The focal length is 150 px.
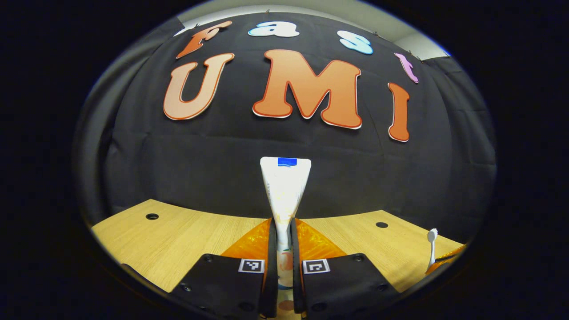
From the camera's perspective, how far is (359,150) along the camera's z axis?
1.578 ft

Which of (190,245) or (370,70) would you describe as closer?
(190,245)

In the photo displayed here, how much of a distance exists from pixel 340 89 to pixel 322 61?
0.507 ft

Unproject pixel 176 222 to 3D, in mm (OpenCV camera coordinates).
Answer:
(-376, 235, 353)

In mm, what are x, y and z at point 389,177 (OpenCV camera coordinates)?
(487, 73, 521)

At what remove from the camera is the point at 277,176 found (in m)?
0.14

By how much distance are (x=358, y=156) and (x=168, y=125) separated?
743 millimetres

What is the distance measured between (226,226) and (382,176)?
665 millimetres

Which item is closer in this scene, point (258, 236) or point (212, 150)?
point (258, 236)

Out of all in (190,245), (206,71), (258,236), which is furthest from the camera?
(206,71)

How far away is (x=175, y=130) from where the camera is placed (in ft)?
1.32

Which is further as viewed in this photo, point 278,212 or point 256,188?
point 256,188

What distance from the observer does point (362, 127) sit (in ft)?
1.52

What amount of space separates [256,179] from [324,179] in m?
0.24

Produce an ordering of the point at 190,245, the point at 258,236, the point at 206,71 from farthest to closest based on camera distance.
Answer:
the point at 206,71, the point at 190,245, the point at 258,236

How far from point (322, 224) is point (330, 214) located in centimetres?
7.6

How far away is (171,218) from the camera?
0.36 m

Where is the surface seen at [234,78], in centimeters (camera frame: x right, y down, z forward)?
(-17.2, -33.1, 39.0)

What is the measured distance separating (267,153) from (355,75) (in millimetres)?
498

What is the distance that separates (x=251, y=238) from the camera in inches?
3.84

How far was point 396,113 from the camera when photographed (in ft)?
1.45

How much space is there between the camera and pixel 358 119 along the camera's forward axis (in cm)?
45.4

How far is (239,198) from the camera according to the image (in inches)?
18.95
